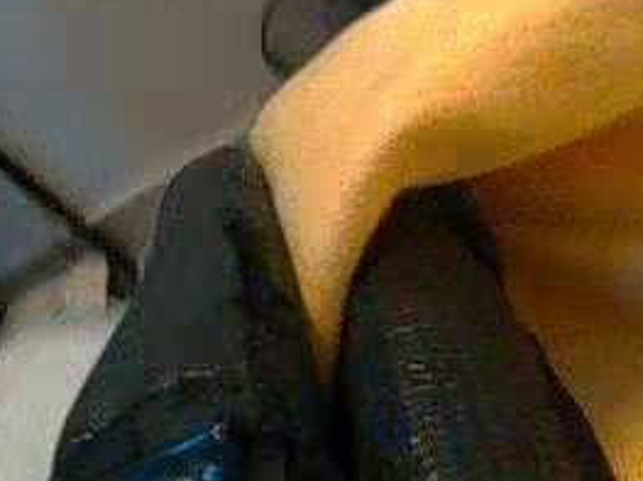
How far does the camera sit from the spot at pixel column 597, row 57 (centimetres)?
6.6 cm
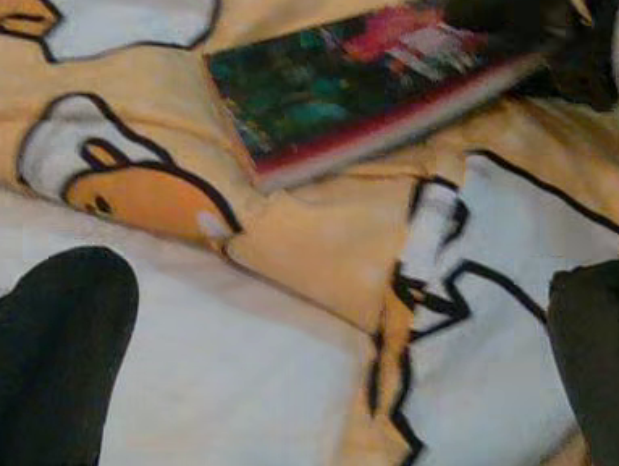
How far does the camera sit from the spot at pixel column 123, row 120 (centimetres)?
36.8 cm
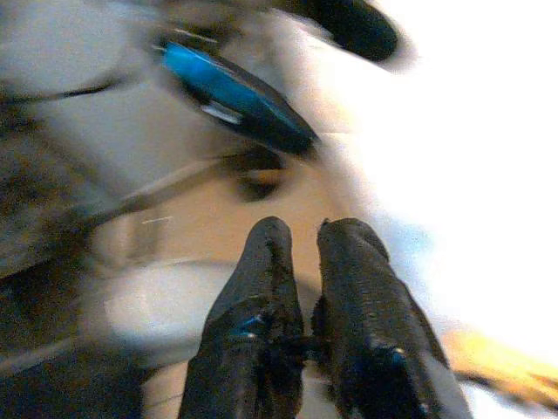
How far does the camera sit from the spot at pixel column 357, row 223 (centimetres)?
8.7 cm
